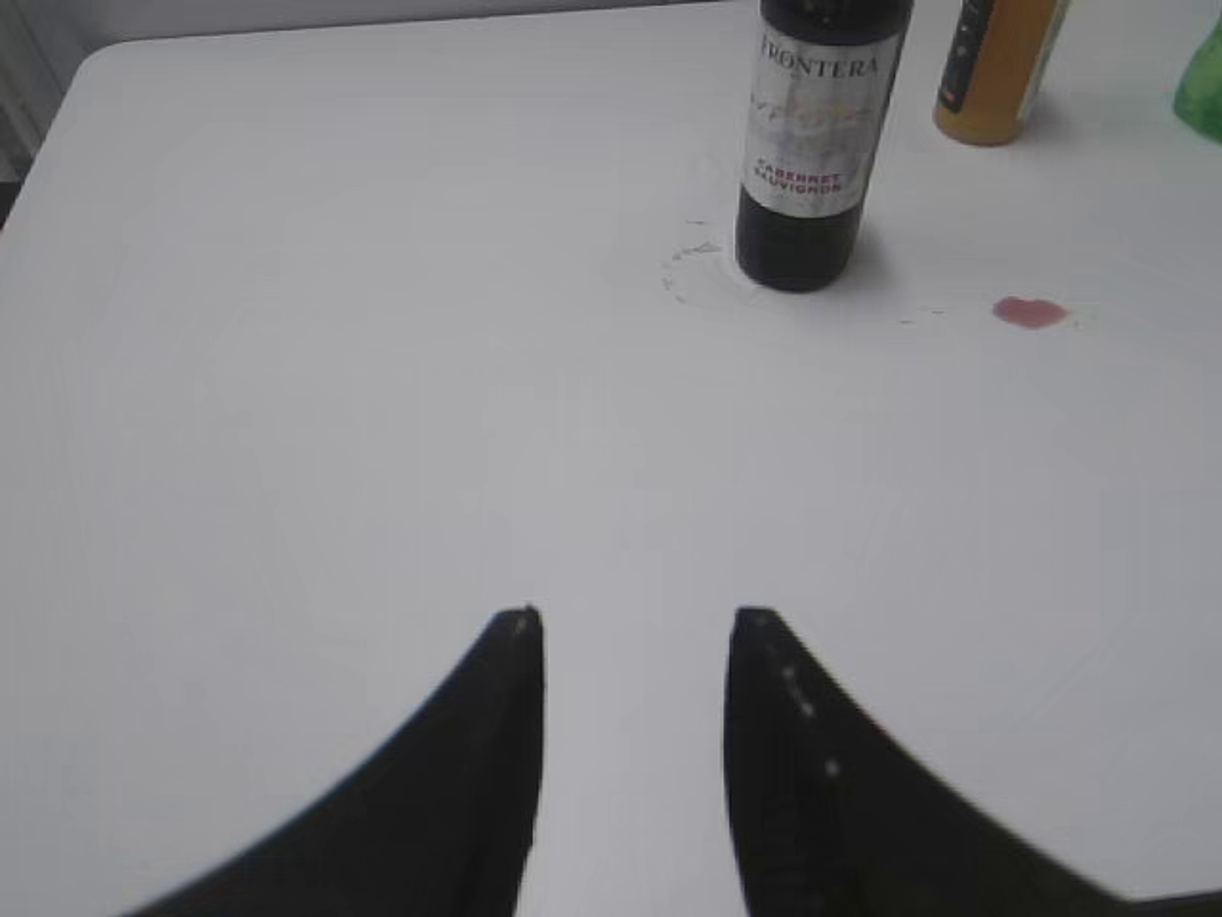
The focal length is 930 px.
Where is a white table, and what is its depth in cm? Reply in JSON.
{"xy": [344, 383], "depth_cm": 42.5}
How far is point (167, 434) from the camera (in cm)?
40.8
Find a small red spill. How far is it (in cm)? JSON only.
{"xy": [1032, 312], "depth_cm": 44.7}
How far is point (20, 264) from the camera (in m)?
0.479
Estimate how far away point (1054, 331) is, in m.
0.438
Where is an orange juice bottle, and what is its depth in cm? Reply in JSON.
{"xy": [997, 73], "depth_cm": 49.8}
